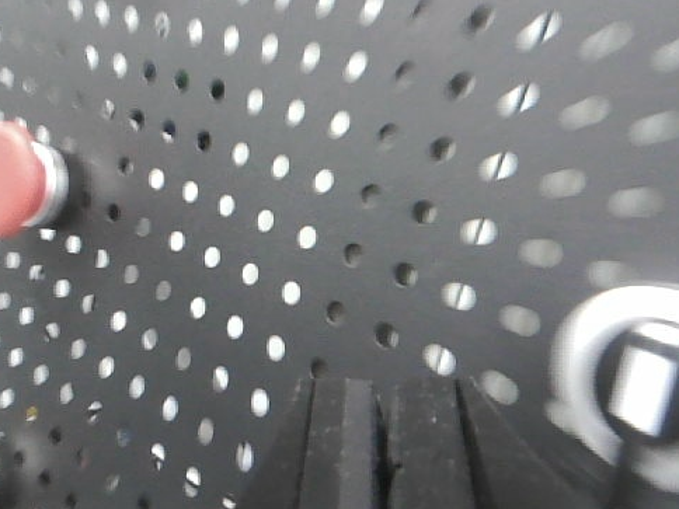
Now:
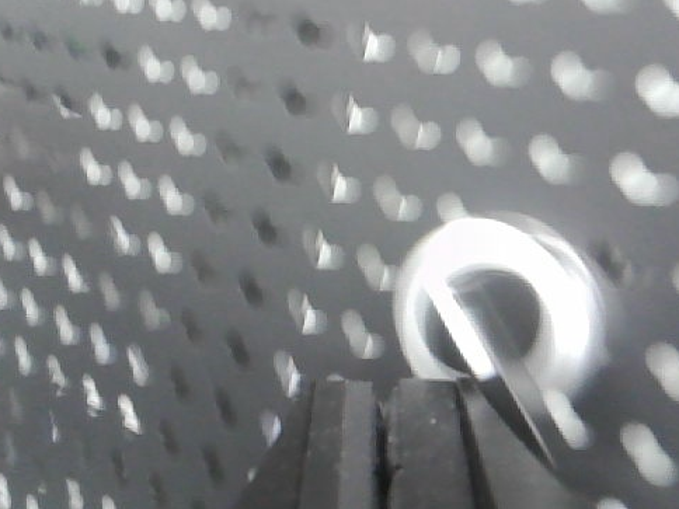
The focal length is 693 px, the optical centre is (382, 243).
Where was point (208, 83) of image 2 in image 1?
[348, 131]
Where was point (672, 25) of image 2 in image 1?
out of view
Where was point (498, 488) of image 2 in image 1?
on the gripper
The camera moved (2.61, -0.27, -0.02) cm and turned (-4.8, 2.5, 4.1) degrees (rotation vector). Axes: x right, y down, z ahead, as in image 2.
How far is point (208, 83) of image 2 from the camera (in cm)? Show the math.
Match in image 1: (348, 131)
Lens distortion: small
Without the rotation = (348, 131) rotated by (4.8, -2.5, -4.1) degrees = (307, 74)
Parallax in x = 307 - 208 = 99 px
Pixels from centre = 307 - 382 = -75 px
Depth = (focal length * move right - pixels from centre * move ahead) / parallax = (693 * 2.61 - (-75) * (-0.02)) / 99 = (1808.73 - 1.5) / 99 = 1807.23 / 99 = 18.3 cm
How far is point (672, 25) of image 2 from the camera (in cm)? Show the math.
Match in image 1: out of view, so can't triangulate
Depth by eye ≈ 13.5 cm
